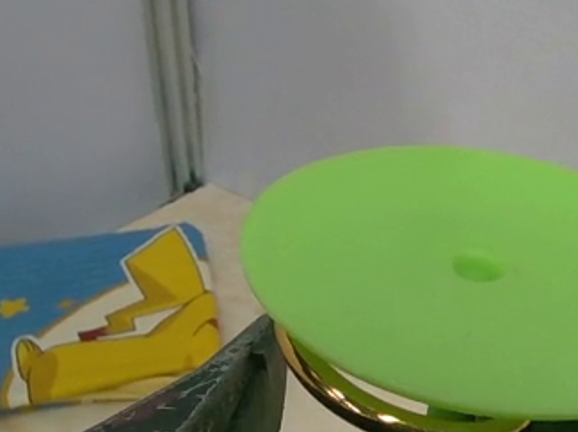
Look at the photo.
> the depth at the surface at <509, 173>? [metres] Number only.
0.140
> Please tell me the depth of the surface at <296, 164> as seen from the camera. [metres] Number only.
0.728
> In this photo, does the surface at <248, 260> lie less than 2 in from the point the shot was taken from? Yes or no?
No.
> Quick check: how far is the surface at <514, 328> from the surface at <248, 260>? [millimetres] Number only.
44
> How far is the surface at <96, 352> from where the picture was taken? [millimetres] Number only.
518
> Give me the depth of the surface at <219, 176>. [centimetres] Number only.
81.0
